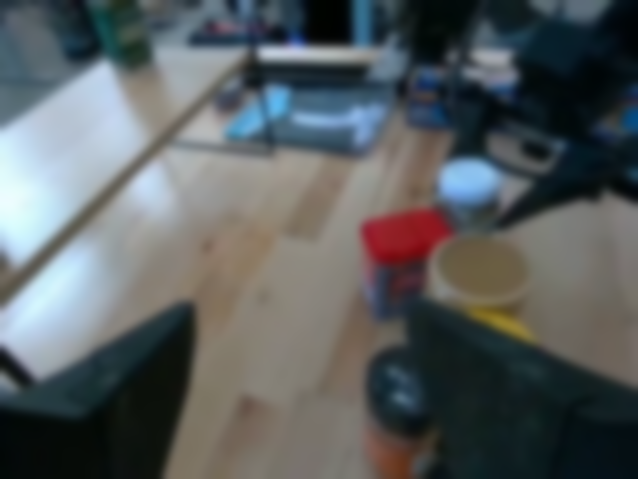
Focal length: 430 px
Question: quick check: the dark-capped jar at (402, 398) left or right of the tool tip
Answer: Right.

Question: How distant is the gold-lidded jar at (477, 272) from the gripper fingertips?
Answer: 20.1 centimetres.

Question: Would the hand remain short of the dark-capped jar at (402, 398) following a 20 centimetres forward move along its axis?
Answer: No.

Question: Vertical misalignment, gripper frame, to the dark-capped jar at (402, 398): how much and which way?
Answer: 9.7 centimetres down.

